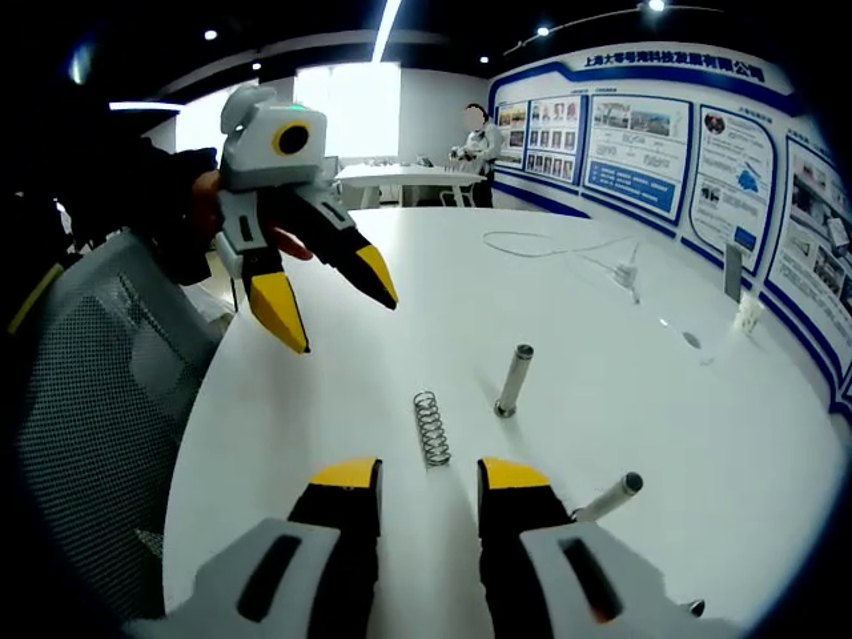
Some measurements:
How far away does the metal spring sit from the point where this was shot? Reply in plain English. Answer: It's 16.6 cm away.
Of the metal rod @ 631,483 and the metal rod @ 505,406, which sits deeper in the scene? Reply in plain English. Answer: Probably the metal rod @ 505,406.
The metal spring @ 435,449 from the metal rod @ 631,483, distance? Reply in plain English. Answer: The distance is about 11.7 cm.
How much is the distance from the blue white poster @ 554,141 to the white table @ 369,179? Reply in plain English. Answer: I'd say 218.5 cm.
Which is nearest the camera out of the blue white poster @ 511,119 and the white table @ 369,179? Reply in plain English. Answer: Should be the white table.
